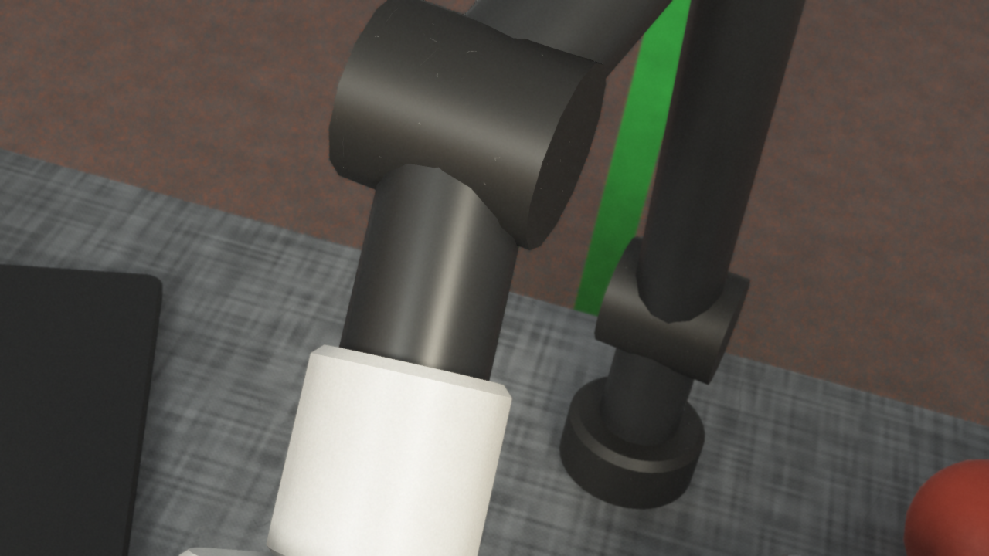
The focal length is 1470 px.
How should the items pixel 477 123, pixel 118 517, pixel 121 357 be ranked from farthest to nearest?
1. pixel 121 357
2. pixel 118 517
3. pixel 477 123

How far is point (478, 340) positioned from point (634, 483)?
0.368 m

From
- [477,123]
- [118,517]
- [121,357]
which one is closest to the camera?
[477,123]

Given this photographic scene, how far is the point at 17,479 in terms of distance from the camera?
69.1 centimetres

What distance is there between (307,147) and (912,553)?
2.005 metres

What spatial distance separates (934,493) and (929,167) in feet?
7.620

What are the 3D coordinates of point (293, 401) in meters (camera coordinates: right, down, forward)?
(-0.107, 0.066, 0.780)

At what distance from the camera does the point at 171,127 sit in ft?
8.523

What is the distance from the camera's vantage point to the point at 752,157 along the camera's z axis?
0.604m

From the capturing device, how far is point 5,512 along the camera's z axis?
67.5 cm

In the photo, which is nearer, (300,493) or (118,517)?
(300,493)

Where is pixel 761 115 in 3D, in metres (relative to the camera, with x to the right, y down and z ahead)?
(0.106, -0.064, 0.580)

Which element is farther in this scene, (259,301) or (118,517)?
(259,301)

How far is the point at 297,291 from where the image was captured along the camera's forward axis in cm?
85.2

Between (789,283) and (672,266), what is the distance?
1.925 metres

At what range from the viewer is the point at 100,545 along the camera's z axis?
0.669 meters

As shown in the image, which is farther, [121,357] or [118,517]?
[121,357]

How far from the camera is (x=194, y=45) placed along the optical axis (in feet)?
9.285

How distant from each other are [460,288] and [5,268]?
1.620 feet

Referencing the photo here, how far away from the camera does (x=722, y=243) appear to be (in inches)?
25.45

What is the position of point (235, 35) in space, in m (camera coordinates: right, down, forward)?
(-0.510, -0.478, 2.885)

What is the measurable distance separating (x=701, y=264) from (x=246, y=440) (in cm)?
25.6

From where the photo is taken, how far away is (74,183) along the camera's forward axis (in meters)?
0.898
